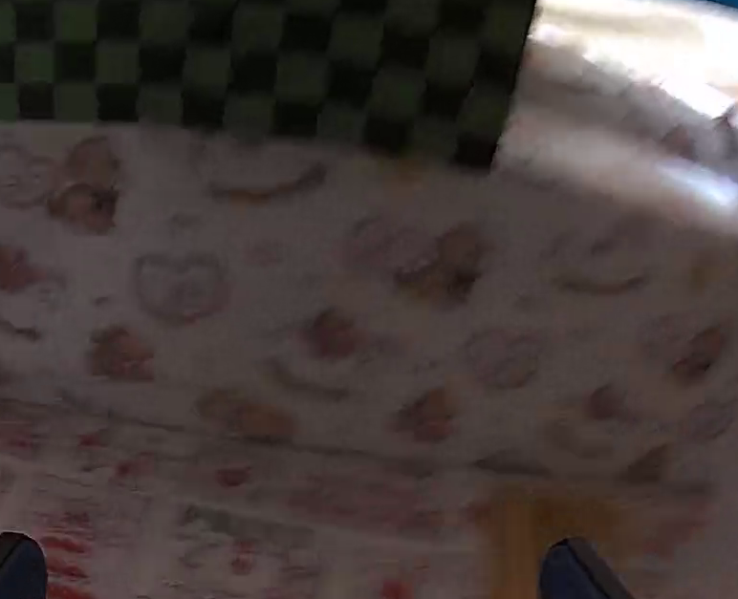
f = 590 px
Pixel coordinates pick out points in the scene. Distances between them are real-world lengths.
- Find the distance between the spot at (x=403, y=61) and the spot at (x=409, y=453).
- 6.9 inches.
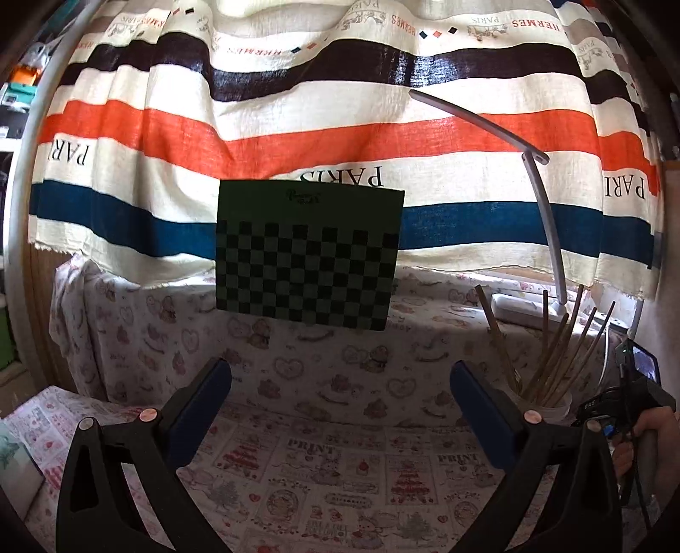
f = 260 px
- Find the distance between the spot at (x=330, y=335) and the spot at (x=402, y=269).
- 6.3 inches.
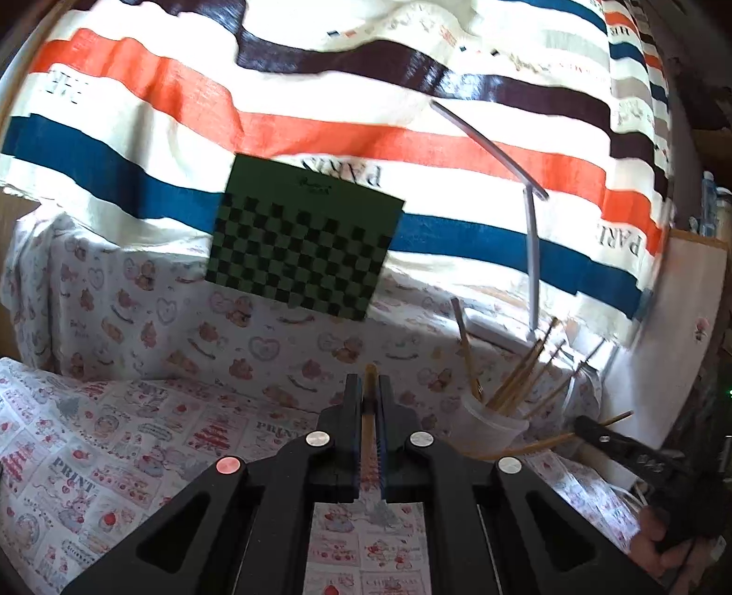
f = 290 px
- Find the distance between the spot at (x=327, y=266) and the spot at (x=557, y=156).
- 15.2 inches.
